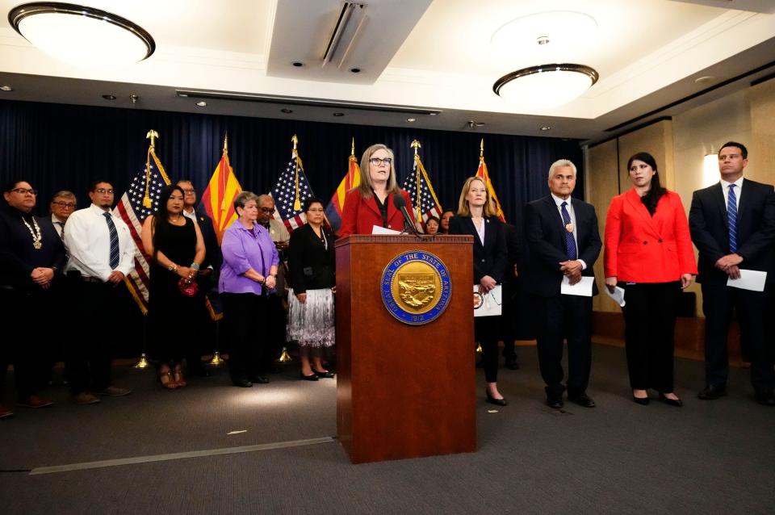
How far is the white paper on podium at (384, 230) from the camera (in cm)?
225.6
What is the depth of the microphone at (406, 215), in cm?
215.0
